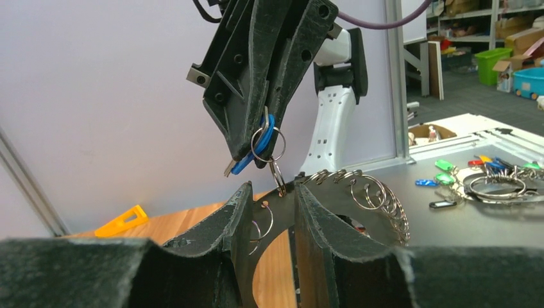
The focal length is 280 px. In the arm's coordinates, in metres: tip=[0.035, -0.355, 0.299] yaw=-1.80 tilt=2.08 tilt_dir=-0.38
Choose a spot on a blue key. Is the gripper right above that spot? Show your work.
Blue key: at (242, 163)
Going straight down, the gripper lands at: (274, 188)
Error right in the picture: about -0.014 m
Error up in the picture: about 0.006 m
Picture right, in the arm's axes = (cos(yaw), sin(yaw)) = (cos(-1.80), sin(-1.80)) = (-0.227, -0.974)
Picture up, in the arm's axes = (-sin(yaw), cos(yaw)) = (0.974, -0.227)
Move = error right * picture right + error up * picture up = -0.014 * (-0.227, -0.974) + 0.006 * (0.974, -0.227) = (0.009, 0.012) m
Target = tip + move = (0.035, -0.355) + (0.009, 0.012) = (0.044, -0.343) m
Distance to move = sqrt(0.009^2 + 0.012^2) = 0.015 m
Lined up (within 0.02 m)? 0.015 < 0.02, so yes
